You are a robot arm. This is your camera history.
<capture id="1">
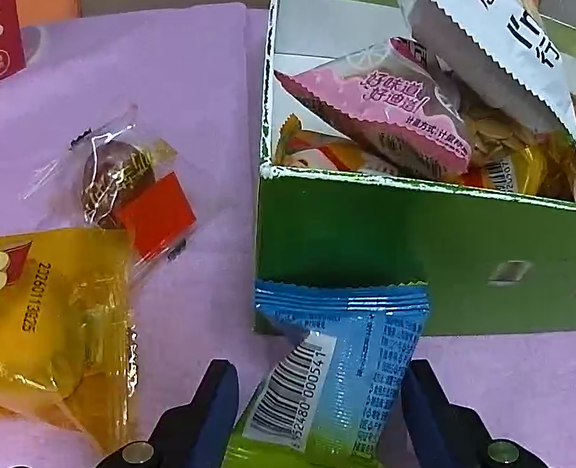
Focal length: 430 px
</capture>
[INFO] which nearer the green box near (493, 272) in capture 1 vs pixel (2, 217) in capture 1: the green box near (493, 272) in capture 1
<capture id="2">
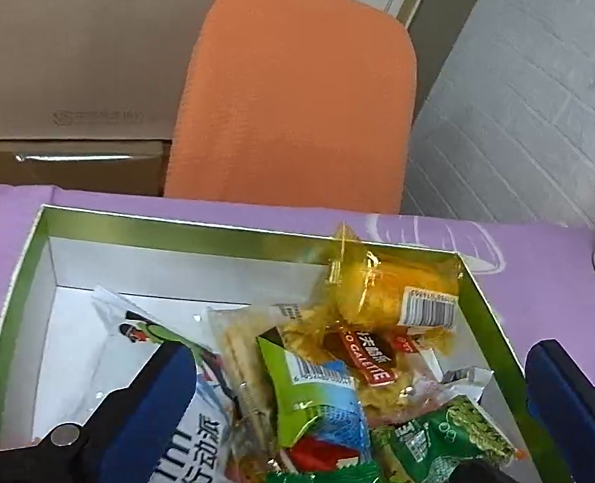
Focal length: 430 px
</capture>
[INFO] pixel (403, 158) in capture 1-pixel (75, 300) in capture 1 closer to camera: pixel (75, 300) in capture 1
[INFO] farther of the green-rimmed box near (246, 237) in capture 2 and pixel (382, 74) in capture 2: pixel (382, 74) in capture 2
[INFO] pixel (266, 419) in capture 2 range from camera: 15.9 cm
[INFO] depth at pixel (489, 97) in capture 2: 81.7 cm
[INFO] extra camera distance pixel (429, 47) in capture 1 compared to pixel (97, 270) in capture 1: 2.1 cm
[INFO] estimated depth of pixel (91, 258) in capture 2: 24.1 cm
